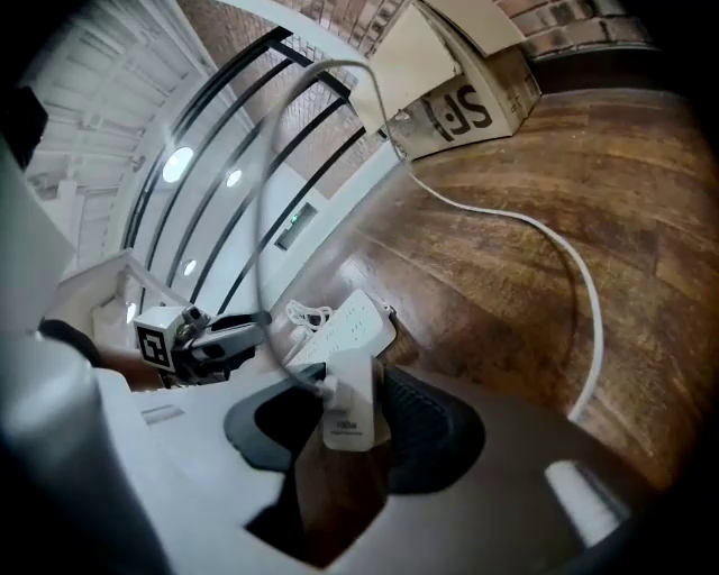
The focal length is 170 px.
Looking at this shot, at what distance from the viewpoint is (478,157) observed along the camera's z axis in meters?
0.238

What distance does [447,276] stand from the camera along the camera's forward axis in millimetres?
173

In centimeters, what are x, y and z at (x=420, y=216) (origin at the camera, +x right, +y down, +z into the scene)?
(10.8, -12.1, 27.8)

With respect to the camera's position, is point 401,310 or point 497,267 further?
point 401,310

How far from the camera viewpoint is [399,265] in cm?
24.8

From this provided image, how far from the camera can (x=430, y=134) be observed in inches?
13.27

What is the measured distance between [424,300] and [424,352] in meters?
0.057

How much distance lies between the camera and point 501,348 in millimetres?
99

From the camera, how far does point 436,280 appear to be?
0.182 metres

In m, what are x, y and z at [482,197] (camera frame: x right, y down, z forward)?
(0.170, -0.121, 0.189)

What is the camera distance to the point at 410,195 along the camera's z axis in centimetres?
35.7

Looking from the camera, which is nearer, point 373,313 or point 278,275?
point 373,313

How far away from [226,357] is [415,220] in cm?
35.9

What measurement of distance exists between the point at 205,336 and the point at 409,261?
0.303 meters

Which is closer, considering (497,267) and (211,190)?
(497,267)

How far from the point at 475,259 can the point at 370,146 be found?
1431mm

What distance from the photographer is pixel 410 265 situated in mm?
229

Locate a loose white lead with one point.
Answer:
[598,328]
